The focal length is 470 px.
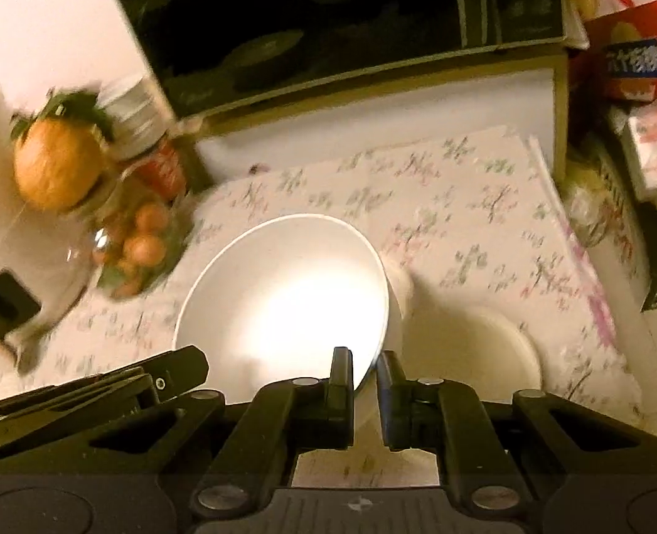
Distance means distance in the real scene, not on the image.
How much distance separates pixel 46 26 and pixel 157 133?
1.130ft

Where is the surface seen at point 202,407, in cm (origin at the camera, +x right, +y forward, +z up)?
(-2.5, 8.7, -2.8)

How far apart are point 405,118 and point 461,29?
0.156 meters

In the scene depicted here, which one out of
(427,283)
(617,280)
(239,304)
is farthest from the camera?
(617,280)

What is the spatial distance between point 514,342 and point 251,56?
37.4 cm

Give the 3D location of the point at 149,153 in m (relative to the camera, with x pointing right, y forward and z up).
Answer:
(-0.218, 0.521, 0.134)

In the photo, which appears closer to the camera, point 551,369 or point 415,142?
point 551,369

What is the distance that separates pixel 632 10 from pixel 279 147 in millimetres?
518

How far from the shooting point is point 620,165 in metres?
0.599

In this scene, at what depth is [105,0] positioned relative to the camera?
0.556 metres

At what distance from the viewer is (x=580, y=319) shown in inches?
13.11

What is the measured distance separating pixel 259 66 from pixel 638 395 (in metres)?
0.472

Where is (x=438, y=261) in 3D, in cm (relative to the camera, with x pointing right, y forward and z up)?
(10.2, 42.5, 0.5)

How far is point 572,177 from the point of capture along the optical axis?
70.5cm

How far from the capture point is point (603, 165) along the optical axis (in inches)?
26.54

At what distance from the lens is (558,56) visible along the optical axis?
466mm

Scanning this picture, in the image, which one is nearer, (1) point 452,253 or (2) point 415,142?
(1) point 452,253

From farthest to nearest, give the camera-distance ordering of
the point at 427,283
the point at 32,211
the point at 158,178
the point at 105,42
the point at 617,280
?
the point at 617,280 > the point at 105,42 > the point at 158,178 > the point at 32,211 > the point at 427,283

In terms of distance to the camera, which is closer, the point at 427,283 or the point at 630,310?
the point at 427,283

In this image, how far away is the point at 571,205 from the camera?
2.279ft

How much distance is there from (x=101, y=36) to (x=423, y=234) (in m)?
0.578

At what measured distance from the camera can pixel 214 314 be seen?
21.3cm

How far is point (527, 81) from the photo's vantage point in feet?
1.626
